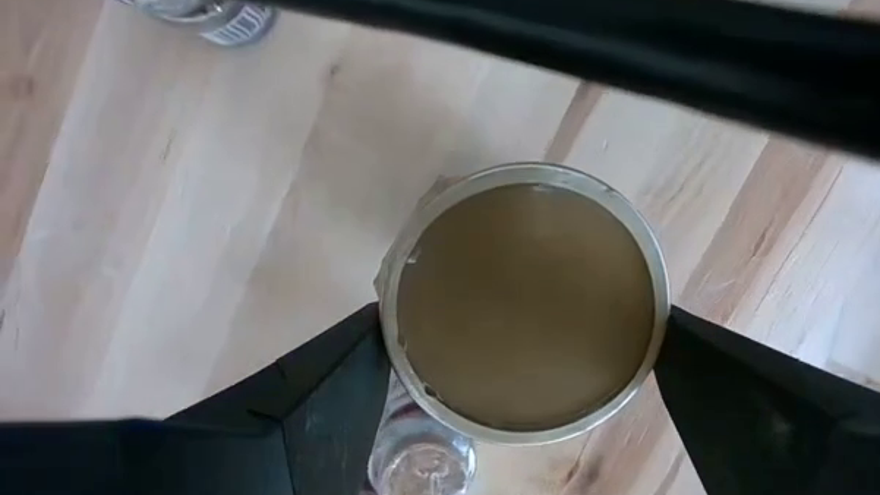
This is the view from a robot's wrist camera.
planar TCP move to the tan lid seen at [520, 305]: 0.1 inches left / 0.4 inches up
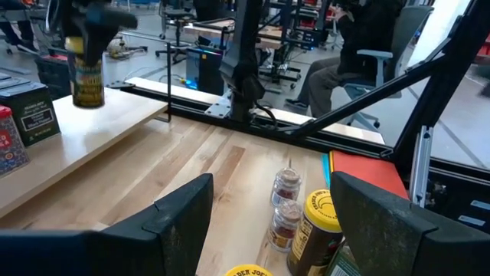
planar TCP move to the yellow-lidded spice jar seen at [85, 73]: 10.5 inches left / 0.9 inches up
